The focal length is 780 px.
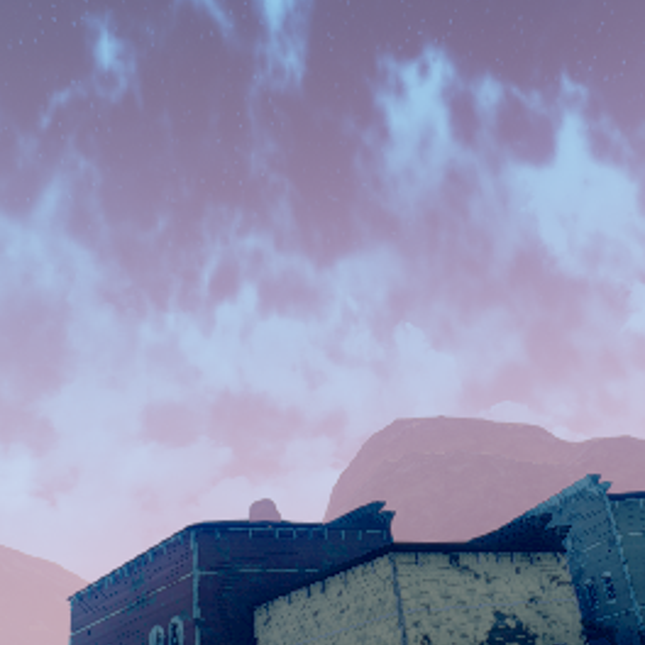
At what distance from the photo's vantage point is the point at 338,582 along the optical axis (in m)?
31.3

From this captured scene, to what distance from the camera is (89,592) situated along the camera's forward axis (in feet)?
154

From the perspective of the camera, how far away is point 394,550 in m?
28.8

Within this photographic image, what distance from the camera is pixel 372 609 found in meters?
29.3

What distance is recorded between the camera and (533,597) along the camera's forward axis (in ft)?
105

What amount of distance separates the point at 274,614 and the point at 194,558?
492 centimetres

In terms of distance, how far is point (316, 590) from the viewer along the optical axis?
3241 centimetres

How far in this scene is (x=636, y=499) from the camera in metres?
45.8

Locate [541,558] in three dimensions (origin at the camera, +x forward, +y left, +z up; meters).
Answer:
(33.29, -9.65, -10.28)

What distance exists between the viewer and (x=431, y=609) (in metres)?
28.8

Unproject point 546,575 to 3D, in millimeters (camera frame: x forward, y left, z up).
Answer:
(33007, -9778, -10931)

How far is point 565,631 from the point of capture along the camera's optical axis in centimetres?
3216

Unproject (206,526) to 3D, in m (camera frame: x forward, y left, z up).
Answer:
(37.94, 5.23, -9.69)
